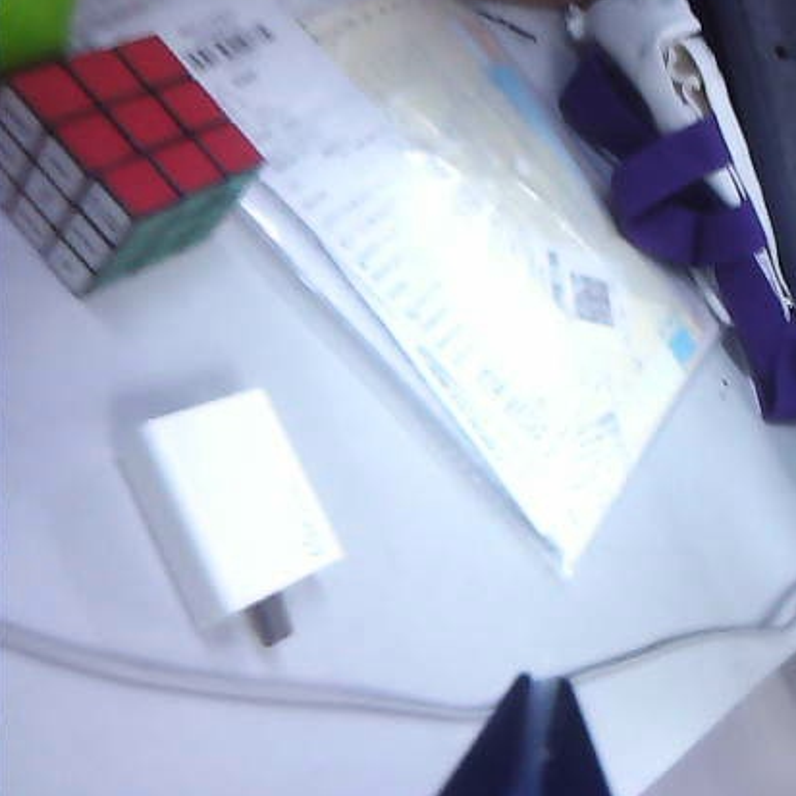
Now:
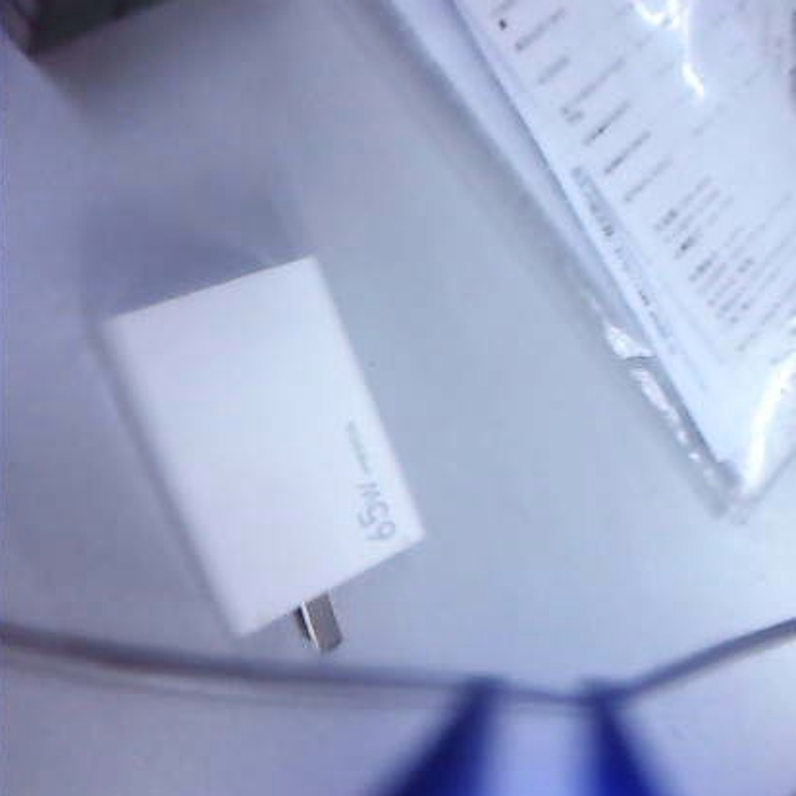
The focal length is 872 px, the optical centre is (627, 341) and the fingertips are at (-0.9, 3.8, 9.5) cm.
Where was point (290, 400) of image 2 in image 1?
[255, 470]
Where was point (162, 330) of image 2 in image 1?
[176, 426]
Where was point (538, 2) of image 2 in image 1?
[384, 253]
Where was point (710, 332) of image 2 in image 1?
[522, 445]
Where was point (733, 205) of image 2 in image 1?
[526, 365]
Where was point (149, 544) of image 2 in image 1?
[152, 588]
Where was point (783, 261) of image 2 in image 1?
[566, 399]
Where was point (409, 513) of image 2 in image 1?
[333, 541]
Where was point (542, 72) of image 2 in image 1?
[391, 291]
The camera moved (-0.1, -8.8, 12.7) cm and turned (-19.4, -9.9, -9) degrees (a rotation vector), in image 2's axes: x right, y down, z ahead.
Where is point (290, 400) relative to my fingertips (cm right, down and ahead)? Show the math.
Same point in image 1: (255, 470)
Lens distortion: small
Without the rotation = (255, 470) rotated by (19.4, 9.9, 9) degrees = (426, 127)
Parallax in y = 127 - 400 = -273 px
Pixels from centre = 127 - 341 = -214 px
Depth = (focal length · move down - pixels from centre · move ahead) / parallax = (872 · (-8.8) - (-214) · 12.7) / (-273) = (-7673.6 - (-2717.8)) / (-273) = -4955.8 / (-273) = 18.2 cm
Right of the camera = (x - centre x) · depth / focal length = (290 - 627) · 18.2 / 872 = -7.0 cm
Down from the camera = (y - centre y) · depth / focal length = (400 - 341) · 18.2 / 872 = 1.2 cm
From the fingertips = (right, down, depth) - fingertips = (-7.0, 1.2, 18.2) - (-0.9, 3.8, 9.5) = (-6.1, -2.6, 8.7) cm
Would closing now pinch that exact spot? no
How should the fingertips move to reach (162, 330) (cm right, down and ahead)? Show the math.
Same point in image 1: (176, 426)
Lens distortion: small
Without the rotation = (176, 426) rotated by (19.4, 9.9, 9) degrees = (357, 72)
Parallax in y = 72 - 330 = -258 px
Pixels from centre = 72 - 341 = -269 px
Depth = (focal length · move down - pixels from centre · move ahead) / parallax = (872 · (-8.8) - (-269) · 12.7) / (-258) = (-7673.6 - (-3416.3)) / (-258) = -4257.3 / (-258) = 16.5 cm
Right of the camera = (x - centre x) · depth / focal length = (162 - 627) · 16.5 / 872 = -8.8 cm
Down from the camera = (y - centre y) · depth / focal length = (330 - 341) · 16.5 / 872 = -0.2 cm
From the fingertips = (right, down, depth) - fingertips = (-8.8, -0.2, 16.5) - (-0.9, 3.8, 9.5) = (-7.9, -4.0, 7.0) cm
Would closing now pinch that exact spot? no
